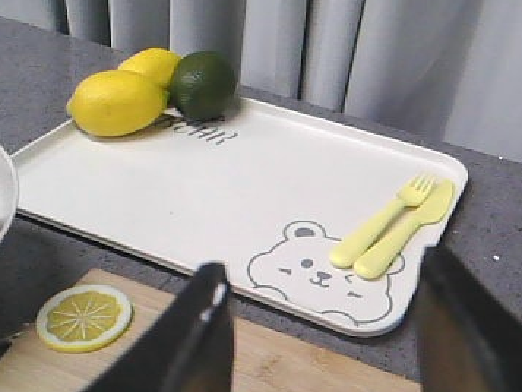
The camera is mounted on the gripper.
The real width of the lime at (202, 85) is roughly 6.6 cm.
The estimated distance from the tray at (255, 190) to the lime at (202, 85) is 13.0 cm.
